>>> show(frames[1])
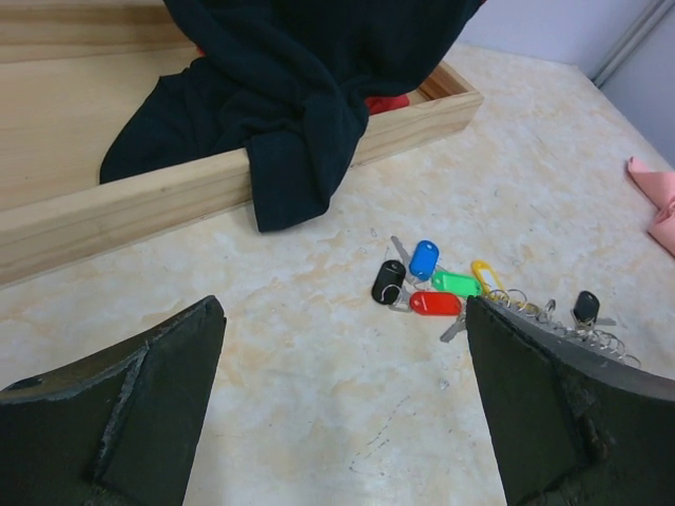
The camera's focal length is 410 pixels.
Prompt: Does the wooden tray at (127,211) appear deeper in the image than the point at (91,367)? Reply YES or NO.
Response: YES

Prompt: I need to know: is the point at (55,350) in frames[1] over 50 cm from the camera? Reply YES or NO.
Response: NO

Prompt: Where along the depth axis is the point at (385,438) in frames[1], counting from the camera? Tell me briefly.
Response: 27.7 cm.

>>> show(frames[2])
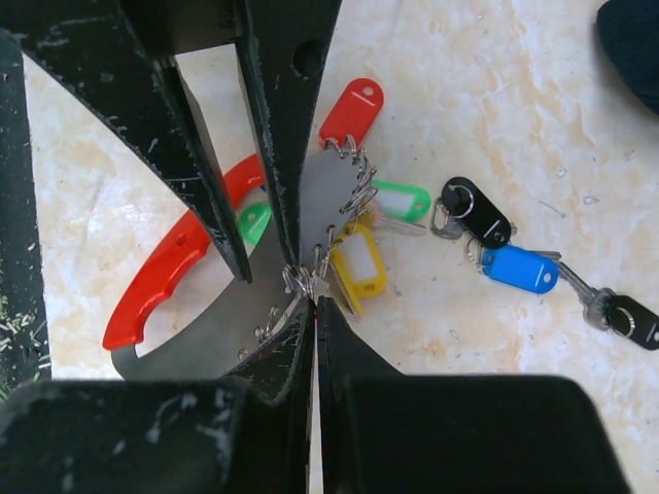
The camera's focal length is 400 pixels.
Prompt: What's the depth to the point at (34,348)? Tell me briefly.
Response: 22.2 cm, roughly.

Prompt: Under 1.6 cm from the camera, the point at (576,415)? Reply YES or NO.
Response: NO

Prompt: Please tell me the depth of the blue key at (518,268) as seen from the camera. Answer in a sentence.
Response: That's 23.2 cm.

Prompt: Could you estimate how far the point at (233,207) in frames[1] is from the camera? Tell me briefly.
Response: Estimated at 34.4 cm.

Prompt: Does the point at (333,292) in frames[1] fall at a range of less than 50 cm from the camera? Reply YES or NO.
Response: YES

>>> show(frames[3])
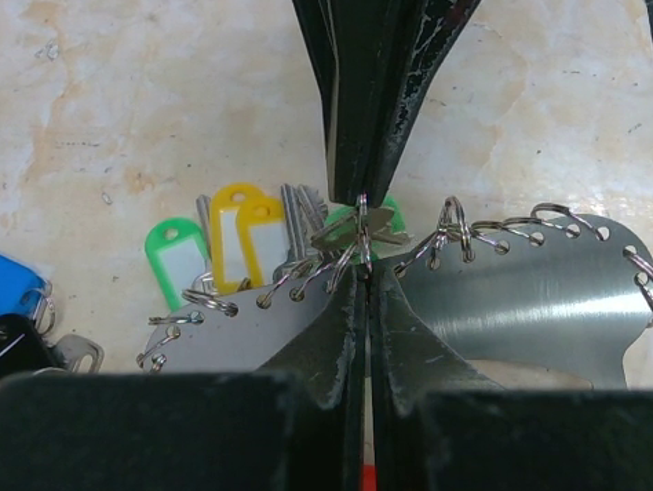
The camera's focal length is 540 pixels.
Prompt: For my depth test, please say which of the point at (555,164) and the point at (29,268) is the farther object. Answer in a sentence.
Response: It's the point at (29,268).

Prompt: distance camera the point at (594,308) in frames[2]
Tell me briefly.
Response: Close to 24.4 cm.

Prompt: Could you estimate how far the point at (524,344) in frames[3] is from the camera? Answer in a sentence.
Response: The depth is 14.8 cm.

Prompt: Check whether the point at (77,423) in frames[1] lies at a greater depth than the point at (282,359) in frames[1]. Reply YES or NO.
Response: NO

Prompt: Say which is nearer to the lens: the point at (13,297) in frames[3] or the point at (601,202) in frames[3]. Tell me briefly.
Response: The point at (601,202) in frames[3].

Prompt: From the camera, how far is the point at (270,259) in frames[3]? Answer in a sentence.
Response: Its depth is about 20.0 cm.

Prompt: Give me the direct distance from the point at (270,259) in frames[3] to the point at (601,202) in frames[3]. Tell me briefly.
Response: approx 12.2 cm

